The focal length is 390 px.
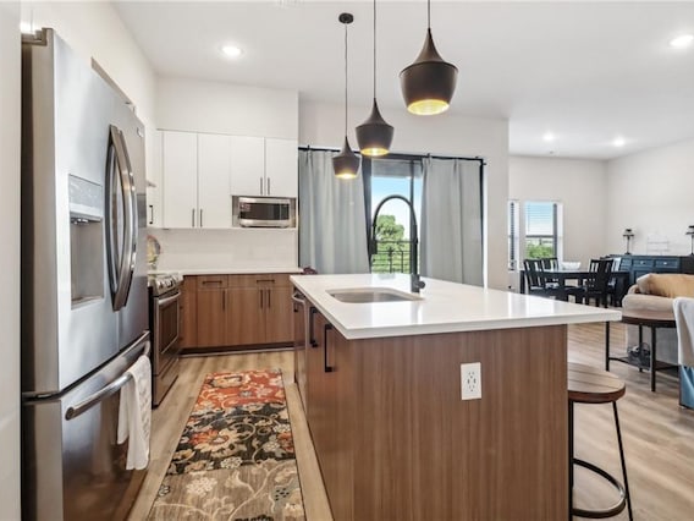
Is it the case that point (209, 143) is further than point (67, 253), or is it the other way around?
point (209, 143)

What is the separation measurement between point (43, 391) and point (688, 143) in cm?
921

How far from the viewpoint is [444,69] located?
1.66 metres

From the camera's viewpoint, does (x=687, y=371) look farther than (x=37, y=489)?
Yes

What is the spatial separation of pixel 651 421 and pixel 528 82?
3.63 metres

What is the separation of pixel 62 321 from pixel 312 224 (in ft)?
13.2

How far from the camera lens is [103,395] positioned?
1.32 meters

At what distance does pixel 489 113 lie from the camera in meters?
5.43

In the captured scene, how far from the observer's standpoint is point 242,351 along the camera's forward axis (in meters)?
4.29

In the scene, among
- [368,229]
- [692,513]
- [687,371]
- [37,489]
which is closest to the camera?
[37,489]

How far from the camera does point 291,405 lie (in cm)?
287

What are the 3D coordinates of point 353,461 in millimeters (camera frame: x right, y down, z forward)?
(23, 651, 1249)

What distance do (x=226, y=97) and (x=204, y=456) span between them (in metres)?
3.77

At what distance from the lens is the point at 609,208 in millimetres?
8316

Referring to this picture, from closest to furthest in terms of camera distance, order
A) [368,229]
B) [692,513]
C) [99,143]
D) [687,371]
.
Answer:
[99,143] → [692,513] → [687,371] → [368,229]

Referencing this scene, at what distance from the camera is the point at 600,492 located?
1.80 m

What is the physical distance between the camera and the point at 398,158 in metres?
5.56

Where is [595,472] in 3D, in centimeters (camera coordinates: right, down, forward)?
(125, 106, 191)

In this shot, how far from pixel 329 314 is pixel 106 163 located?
3.26 feet

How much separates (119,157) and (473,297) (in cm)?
166

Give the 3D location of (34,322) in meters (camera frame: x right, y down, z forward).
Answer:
(-0.87, 0.17, 1.10)

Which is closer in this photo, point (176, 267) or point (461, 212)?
point (176, 267)

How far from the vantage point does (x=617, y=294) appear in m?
7.01
